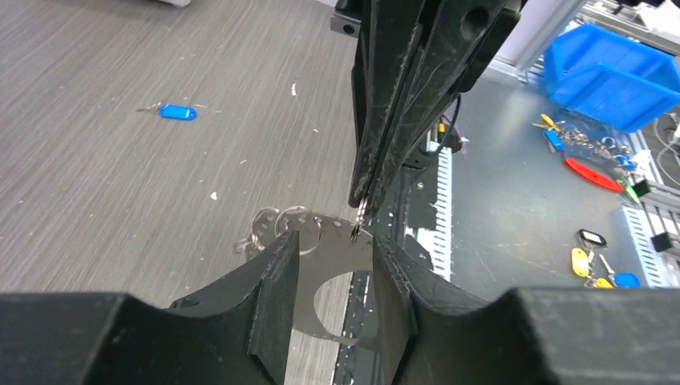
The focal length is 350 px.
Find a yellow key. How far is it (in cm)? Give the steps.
Pixel: (579, 257)
Edge pixels: (579, 248), (581, 276)
Size in the image = sqrt((581 - 579)^2 + (276 - 248)^2) = 28 px
Physical size ≈ 4.4 cm
Distance from the camera = focal length * physical size / size in the image = 350 * 4.4 / 28 = 55.0 cm
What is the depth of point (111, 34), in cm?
52.9
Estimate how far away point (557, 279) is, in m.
0.50
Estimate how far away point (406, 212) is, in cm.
49.1
